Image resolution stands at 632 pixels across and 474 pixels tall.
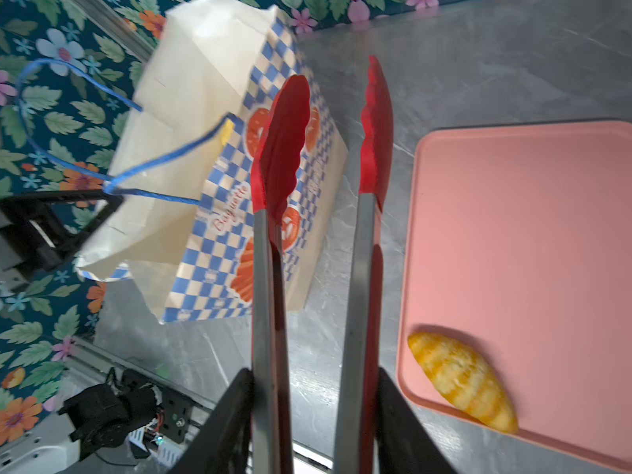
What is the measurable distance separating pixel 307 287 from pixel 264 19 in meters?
0.352

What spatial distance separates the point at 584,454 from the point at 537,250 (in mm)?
217

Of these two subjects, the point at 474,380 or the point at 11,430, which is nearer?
the point at 474,380

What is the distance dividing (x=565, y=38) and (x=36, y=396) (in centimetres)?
122.3

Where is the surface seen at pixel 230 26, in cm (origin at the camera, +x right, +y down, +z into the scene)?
(-9.3, -21.5, 28.1)

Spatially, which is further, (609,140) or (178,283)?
(609,140)

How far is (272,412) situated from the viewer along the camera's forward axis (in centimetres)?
8.5

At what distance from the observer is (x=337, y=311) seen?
0.443 metres

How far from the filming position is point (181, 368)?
0.536 metres

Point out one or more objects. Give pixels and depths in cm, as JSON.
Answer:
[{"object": "paper bag", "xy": [196, 123], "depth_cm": 34.0}]

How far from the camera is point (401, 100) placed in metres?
0.464

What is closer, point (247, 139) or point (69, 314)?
point (247, 139)

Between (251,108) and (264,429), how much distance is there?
23.5cm

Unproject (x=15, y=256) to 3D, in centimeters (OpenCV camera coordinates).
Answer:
(-24.1, 1.5, 20.8)

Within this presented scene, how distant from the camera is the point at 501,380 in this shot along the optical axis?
1.145 feet

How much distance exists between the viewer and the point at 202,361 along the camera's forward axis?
1.711 ft

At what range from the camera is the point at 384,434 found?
7.0 centimetres

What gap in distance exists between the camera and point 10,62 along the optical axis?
51.1 cm
